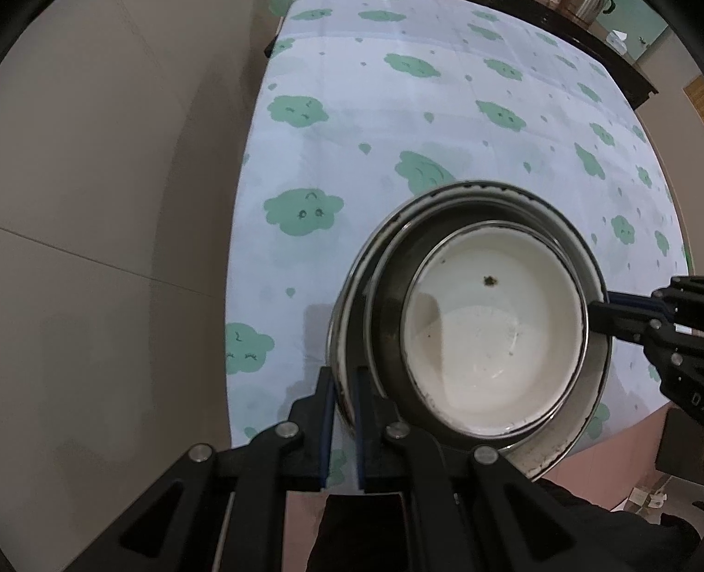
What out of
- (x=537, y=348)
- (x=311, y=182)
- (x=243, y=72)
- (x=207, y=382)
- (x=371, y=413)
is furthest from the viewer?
(x=243, y=72)

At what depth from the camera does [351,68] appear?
0.877 ft

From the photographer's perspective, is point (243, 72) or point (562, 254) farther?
point (243, 72)

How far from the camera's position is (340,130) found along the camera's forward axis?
251 mm

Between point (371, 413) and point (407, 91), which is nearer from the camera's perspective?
point (371, 413)

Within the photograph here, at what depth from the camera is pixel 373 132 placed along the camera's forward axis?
0.252m

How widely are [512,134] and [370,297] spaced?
0.970 feet

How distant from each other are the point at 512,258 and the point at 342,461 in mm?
192

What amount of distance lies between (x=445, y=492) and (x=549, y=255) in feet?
0.440

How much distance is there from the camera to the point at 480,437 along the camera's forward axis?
11.9cm

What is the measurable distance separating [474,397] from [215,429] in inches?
27.13

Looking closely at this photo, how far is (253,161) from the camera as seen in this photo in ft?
0.800

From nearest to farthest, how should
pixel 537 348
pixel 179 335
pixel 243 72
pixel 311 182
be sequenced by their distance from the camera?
pixel 537 348 < pixel 311 182 < pixel 179 335 < pixel 243 72

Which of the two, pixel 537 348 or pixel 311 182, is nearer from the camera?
pixel 537 348

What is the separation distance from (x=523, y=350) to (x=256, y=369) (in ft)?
0.655

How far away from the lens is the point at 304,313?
0.732ft

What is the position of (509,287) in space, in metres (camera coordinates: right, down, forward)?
(0.096, 0.000, 0.154)

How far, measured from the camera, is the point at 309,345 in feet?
0.717

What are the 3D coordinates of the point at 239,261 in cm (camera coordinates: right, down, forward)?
(-9.6, -2.2, 23.0)

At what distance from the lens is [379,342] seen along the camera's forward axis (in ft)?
0.395

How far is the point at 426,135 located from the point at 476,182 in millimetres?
170

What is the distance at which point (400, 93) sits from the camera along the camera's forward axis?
262 millimetres

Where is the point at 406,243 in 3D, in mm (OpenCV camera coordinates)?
(24, -19, 124)
